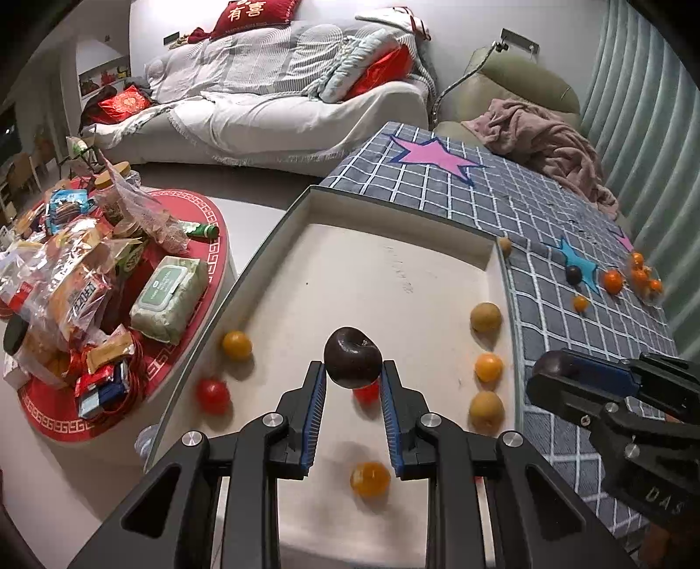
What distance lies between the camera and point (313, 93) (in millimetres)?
978

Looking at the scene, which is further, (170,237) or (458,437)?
(170,237)

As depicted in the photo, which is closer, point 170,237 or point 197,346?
point 197,346

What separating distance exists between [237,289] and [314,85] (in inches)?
49.69

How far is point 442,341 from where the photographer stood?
8.12 inches

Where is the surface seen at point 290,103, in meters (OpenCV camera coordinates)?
(-0.272, -0.853, 0.931)

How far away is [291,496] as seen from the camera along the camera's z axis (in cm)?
12.7

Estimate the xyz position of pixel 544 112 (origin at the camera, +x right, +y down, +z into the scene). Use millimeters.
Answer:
(812, -791, 714)

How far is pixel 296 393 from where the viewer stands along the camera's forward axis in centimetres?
9.6

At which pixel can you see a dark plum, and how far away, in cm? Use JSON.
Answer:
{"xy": [353, 357], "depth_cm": 11.1}

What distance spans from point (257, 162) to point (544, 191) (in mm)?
1166

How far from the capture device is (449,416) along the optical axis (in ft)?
0.553

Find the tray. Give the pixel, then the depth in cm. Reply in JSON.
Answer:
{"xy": [393, 279], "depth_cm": 24.0}

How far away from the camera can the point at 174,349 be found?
36.5cm

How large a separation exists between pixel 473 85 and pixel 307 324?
4.853 ft

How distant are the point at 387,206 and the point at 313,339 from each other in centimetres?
15.8

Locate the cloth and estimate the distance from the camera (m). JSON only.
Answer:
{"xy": [547, 209], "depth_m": 0.408}

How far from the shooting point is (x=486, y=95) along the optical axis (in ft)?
3.071

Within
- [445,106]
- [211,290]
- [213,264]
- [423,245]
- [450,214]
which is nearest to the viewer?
[423,245]

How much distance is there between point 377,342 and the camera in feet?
0.656
